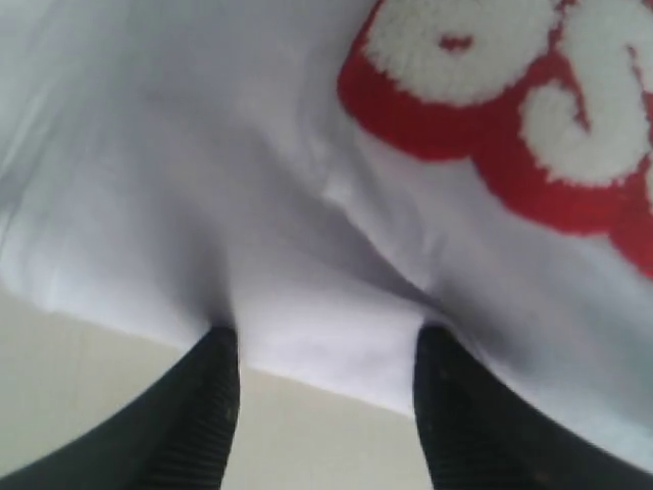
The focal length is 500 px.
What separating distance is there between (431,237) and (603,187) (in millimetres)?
43

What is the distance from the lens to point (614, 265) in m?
0.118

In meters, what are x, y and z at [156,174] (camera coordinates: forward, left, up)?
(0.121, 0.040, 0.012)

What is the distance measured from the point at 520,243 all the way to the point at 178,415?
83mm

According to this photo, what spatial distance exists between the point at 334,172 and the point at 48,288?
0.077 m

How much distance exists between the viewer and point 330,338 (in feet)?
0.402

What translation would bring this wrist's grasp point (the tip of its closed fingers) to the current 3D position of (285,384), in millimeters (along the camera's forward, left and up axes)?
(10, 12, -7)

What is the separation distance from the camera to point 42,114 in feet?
0.405

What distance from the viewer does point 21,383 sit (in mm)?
137

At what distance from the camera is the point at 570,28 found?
0.396 feet

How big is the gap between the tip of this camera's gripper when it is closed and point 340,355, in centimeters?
0.4

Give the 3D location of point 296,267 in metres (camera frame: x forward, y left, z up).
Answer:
(0.121, 0.007, -0.010)

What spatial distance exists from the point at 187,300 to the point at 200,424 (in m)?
0.041

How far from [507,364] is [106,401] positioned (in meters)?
0.103

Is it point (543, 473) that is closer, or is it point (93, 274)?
point (543, 473)

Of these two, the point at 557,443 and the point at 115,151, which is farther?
the point at 115,151

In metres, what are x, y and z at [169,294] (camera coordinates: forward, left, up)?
(0.123, 0.038, -0.017)

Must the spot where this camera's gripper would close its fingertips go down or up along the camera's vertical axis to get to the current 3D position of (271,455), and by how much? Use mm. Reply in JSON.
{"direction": "down", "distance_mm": 27}

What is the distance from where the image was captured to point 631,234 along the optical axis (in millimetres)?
120

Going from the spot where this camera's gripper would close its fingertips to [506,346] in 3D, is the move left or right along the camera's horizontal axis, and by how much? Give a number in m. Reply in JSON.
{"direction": "right", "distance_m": 0.041}

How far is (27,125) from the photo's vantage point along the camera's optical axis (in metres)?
0.124

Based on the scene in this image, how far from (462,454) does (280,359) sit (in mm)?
52

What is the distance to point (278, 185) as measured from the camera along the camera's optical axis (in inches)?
4.75

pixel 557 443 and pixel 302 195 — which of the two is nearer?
pixel 557 443

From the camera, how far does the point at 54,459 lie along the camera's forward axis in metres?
0.066
